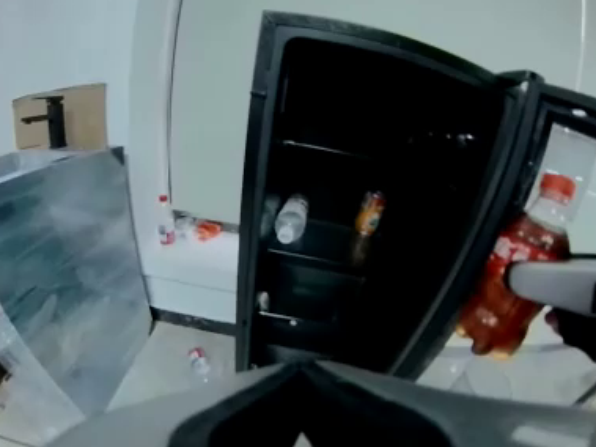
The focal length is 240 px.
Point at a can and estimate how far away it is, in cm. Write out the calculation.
Pixel: (371, 206)
Opposite edges: (362, 235), (377, 192)
Size in the image = √((377 − 362)² + (235 − 192)²) = 46 px
True size ≈ 12.1 cm
Depth = focal length × true size ÷ size in the image = 240 × 12.1 ÷ 46 = 63.1 cm
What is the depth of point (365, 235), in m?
0.633
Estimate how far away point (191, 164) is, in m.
0.932
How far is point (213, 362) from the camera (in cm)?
95.6
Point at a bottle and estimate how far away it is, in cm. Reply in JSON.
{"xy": [291, 221], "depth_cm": 50.5}
